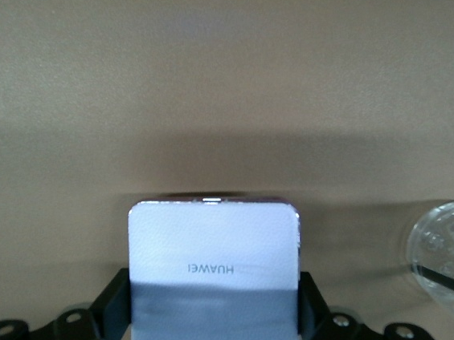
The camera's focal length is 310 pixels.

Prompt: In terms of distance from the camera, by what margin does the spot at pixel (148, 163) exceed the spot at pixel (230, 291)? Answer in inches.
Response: Approximately 1.2 inches

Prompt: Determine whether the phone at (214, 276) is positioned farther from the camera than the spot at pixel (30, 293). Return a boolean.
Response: False

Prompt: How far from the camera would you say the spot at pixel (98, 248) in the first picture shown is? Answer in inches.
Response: Approximately 6.7 inches

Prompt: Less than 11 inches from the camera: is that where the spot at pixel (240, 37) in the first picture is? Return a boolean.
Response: True

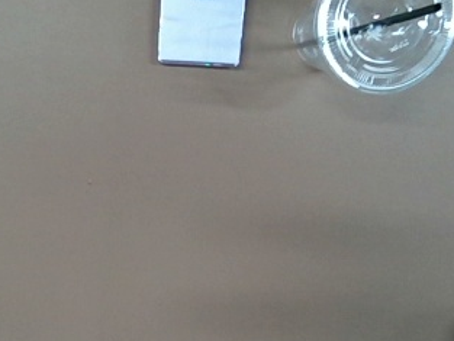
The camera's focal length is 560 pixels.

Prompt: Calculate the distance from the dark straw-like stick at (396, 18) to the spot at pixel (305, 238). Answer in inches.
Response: Approximately 9.9 inches

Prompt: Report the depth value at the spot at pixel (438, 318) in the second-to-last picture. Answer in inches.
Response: Approximately 7.7 inches

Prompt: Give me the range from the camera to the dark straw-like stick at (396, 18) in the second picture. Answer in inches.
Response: Approximately 16.2 inches

